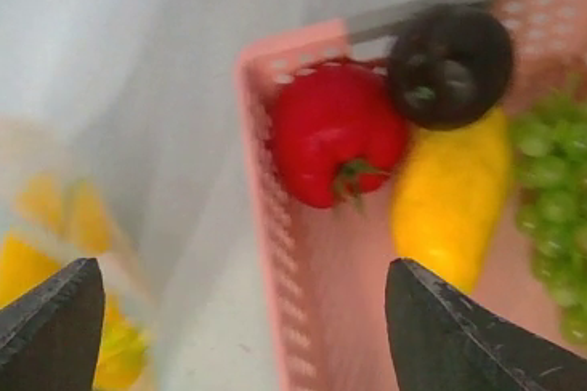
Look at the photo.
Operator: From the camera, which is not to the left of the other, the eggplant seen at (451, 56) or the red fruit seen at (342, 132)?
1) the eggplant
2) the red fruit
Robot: 1
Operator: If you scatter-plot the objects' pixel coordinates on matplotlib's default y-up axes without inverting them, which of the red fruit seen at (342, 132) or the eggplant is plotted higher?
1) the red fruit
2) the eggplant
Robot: 1
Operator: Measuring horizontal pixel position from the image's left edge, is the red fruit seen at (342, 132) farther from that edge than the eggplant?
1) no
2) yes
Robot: 1
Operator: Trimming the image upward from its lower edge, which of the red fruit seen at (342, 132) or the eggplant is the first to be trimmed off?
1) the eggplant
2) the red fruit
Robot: 2
